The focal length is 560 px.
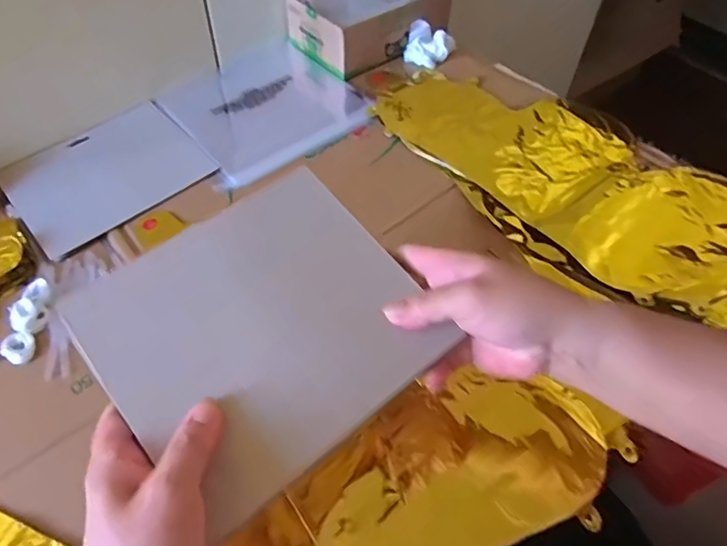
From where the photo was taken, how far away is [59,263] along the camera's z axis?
0.509 m

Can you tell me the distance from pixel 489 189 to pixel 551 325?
10.56 inches

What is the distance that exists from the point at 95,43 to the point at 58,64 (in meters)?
0.052

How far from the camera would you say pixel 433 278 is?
37.5cm

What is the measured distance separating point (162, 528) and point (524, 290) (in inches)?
9.02

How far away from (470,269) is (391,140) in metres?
0.311

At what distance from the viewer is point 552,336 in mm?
340

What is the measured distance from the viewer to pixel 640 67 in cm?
176.1

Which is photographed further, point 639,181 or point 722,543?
point 722,543

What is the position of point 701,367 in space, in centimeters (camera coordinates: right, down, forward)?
(18.6, 5.1, 33.3)

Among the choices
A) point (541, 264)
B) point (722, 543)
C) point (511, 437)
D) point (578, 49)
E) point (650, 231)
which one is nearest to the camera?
point (511, 437)

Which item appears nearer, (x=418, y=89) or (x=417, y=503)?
(x=417, y=503)

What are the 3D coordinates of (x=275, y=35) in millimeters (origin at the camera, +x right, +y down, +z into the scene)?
(-124, -335, 749)

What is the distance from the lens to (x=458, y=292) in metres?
0.337

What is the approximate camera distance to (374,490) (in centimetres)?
41.1

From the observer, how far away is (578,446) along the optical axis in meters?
0.442

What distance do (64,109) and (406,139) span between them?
0.419 meters

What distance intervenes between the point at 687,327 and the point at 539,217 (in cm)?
23.4

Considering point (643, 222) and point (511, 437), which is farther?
point (643, 222)

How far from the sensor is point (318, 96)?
2.508 ft

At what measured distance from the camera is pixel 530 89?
27.27 inches

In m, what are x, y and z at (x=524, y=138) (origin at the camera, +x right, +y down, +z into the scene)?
(0.173, -0.148, 0.615)

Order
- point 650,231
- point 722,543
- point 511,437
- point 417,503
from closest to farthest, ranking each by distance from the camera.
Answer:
1. point 417,503
2. point 511,437
3. point 650,231
4. point 722,543
